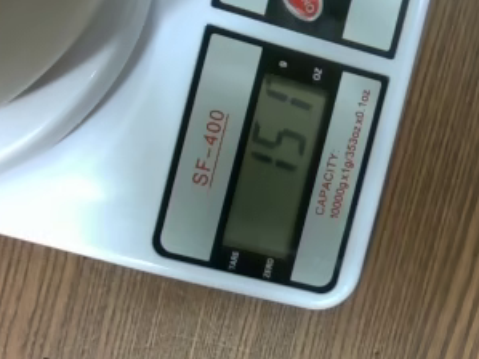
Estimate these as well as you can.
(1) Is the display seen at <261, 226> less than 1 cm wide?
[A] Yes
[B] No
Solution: B
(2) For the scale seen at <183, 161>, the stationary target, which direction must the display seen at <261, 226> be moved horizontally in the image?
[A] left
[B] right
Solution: A
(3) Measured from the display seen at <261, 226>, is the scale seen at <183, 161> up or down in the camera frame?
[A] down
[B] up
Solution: B
